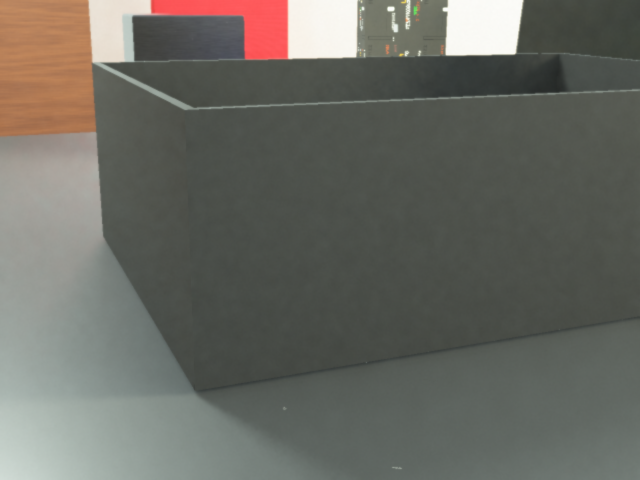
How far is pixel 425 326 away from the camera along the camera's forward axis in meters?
0.397

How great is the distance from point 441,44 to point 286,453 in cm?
57.4

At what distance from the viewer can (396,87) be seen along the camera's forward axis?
25.30 inches

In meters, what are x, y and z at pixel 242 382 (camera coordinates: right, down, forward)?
(-0.034, 0.062, 0.368)

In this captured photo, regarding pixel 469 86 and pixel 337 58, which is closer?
pixel 337 58

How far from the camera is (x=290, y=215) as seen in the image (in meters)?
0.356

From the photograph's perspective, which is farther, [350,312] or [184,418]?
[350,312]

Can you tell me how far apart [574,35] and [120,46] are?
2.996 metres

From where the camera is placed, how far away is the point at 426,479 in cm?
29.8

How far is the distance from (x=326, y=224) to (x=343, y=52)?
324.2 cm

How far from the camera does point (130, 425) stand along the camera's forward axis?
33.4 cm

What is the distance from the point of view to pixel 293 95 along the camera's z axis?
0.613 metres

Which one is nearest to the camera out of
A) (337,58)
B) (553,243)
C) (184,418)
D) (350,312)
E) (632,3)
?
(184,418)

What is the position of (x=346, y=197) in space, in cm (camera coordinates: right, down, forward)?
(1.1, -1.8, 36.4)

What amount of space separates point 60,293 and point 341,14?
3.146 meters

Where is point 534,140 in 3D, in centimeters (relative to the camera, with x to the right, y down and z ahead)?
(10.0, -4.7, 39.4)

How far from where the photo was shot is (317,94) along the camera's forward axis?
619 mm

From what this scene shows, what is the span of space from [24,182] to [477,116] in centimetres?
51.6

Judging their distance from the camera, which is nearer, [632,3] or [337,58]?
[337,58]

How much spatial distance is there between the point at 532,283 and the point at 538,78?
12.73 inches

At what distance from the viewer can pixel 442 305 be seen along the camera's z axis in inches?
15.67

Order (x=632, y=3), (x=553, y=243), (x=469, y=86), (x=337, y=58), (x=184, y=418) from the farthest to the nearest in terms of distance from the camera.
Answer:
(x=632, y=3) > (x=469, y=86) > (x=337, y=58) > (x=553, y=243) > (x=184, y=418)

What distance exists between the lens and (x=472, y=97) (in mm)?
376
